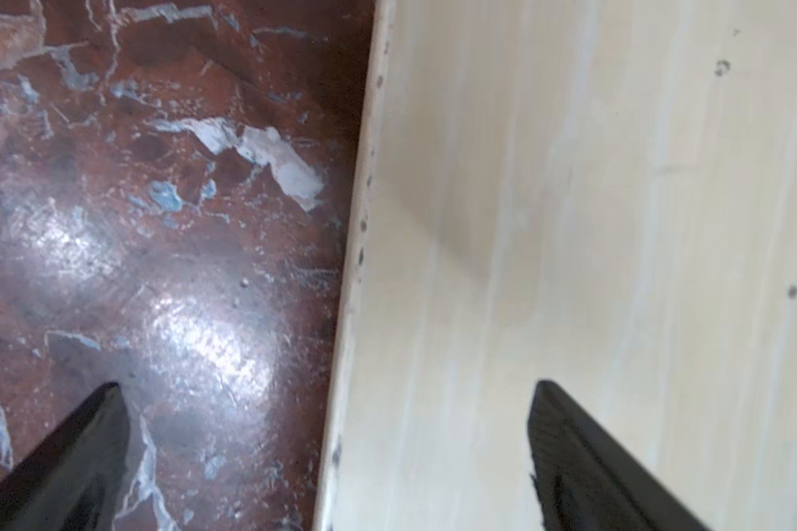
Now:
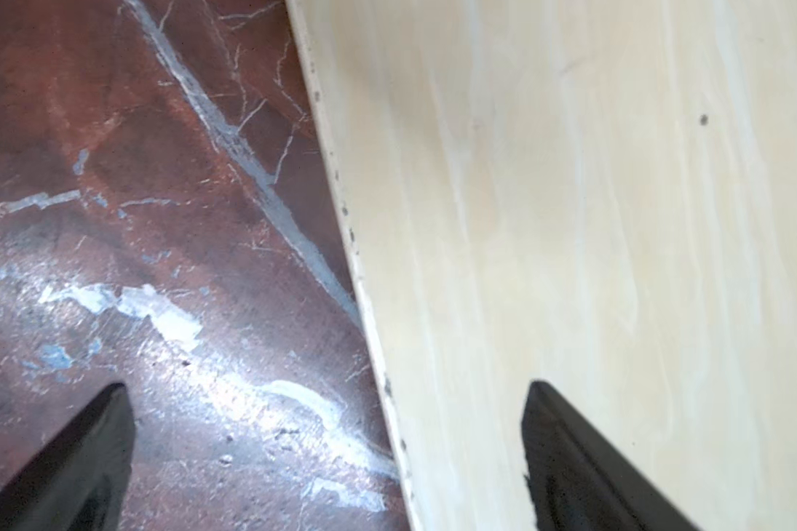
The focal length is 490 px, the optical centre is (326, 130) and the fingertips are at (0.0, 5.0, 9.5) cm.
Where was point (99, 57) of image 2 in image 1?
out of view
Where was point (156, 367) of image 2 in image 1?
[269, 224]
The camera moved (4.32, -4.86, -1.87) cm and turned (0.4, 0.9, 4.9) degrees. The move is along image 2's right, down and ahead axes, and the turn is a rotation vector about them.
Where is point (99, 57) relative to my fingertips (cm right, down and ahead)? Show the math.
Same point in image 1: out of view, so can't triangulate
Estimated depth ≈ 15.9 cm
Right of the camera ≈ -7.4 cm
Down from the camera ≈ -2.2 cm
From the fingertips = (right, down, depth) - fingertips = (-7.4, -2.2, 15.9) - (0.0, 5.0, 9.5) = (-7.4, -7.2, 6.4) cm
Between the fingers? no
